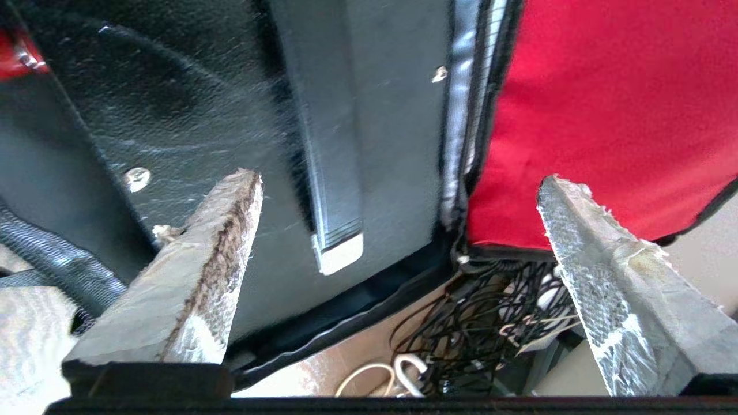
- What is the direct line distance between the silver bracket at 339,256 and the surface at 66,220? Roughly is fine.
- Roughly 124 mm
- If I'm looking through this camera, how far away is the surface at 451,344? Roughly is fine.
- Roughly 767 mm
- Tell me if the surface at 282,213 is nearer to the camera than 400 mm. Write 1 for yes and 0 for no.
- 1
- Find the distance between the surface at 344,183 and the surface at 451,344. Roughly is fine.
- Roughly 675 mm
